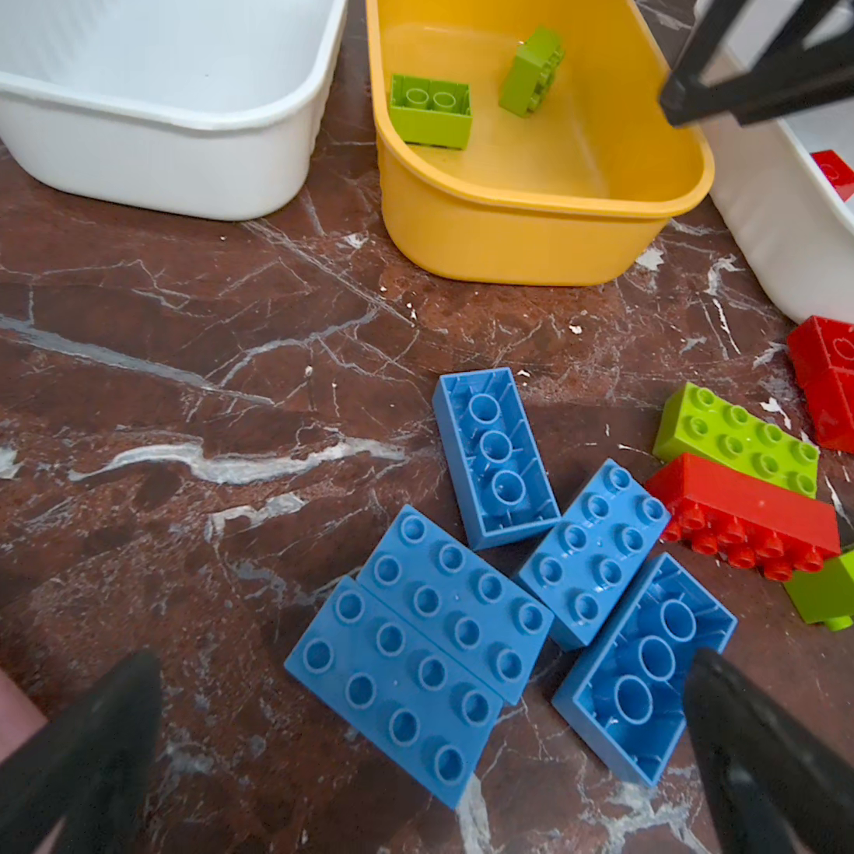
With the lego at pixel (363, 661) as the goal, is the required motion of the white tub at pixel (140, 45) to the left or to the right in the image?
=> Right
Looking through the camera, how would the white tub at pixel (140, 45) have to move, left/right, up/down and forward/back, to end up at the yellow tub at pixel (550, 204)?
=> Right by 0.22m; down by 0.12m; back by 0.10m
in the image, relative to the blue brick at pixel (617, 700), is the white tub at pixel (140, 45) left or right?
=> Left
